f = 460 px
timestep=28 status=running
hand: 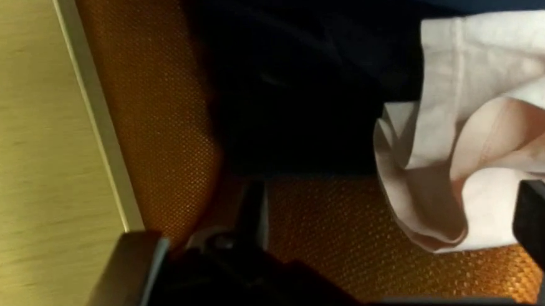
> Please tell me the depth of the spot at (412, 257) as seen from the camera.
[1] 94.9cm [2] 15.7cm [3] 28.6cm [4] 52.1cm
[3] 28.6cm
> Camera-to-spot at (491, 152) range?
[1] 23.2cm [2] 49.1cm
[1] 23.2cm
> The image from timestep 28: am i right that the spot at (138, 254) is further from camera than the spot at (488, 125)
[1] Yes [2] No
[2] No
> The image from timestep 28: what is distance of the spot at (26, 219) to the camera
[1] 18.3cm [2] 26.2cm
[2] 26.2cm
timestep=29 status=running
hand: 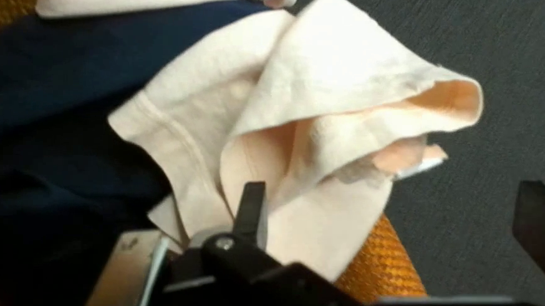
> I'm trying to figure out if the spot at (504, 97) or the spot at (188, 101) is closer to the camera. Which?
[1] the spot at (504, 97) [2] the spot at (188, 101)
[2] the spot at (188, 101)
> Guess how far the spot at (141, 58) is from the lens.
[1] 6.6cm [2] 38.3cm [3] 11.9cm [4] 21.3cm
[4] 21.3cm
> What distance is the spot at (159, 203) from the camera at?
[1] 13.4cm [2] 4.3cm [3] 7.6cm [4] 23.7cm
[4] 23.7cm
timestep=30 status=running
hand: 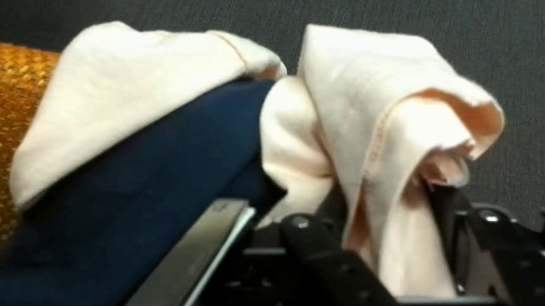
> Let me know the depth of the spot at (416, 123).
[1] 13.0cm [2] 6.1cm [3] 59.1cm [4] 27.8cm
[1] 13.0cm
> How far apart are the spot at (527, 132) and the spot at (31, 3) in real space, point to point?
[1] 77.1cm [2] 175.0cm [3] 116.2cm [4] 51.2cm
[3] 116.2cm
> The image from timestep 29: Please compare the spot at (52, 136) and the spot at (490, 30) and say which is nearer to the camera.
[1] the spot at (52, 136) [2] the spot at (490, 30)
[1] the spot at (52, 136)
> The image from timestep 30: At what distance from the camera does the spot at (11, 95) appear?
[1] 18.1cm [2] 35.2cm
[1] 18.1cm
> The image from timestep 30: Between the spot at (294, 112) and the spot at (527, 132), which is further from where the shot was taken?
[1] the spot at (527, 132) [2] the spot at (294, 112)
[1] the spot at (527, 132)
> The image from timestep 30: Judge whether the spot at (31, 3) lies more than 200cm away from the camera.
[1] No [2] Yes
[1] No
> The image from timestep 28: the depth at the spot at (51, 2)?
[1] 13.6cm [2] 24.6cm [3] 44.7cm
[2] 24.6cm
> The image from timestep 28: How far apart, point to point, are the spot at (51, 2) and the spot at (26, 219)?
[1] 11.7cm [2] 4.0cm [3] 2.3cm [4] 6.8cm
[1] 11.7cm
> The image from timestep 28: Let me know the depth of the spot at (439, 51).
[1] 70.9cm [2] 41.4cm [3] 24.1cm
[3] 24.1cm
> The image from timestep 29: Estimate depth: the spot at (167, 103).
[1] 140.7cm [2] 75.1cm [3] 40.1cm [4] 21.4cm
[4] 21.4cm
